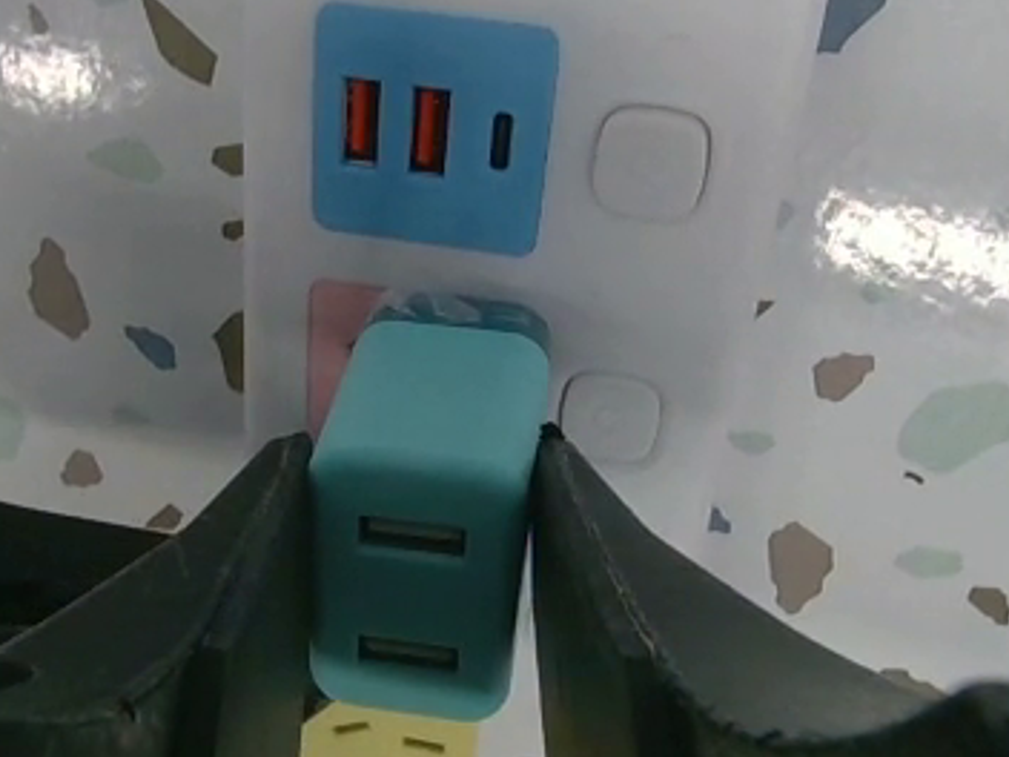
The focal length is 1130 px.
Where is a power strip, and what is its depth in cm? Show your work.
Position in the image: (528, 93)
Opposite edges: (241, 85), (771, 210)
Size in pixels = √((771 - 241)² + (210 - 85)²) = 545 px
Real size ≈ 7.6 cm
Depth = focal length × real size / size in pixels = 1130 × 7.6 / 545 = 15.8 cm
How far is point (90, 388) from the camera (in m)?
0.229
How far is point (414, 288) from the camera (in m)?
0.170
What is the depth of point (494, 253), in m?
0.164
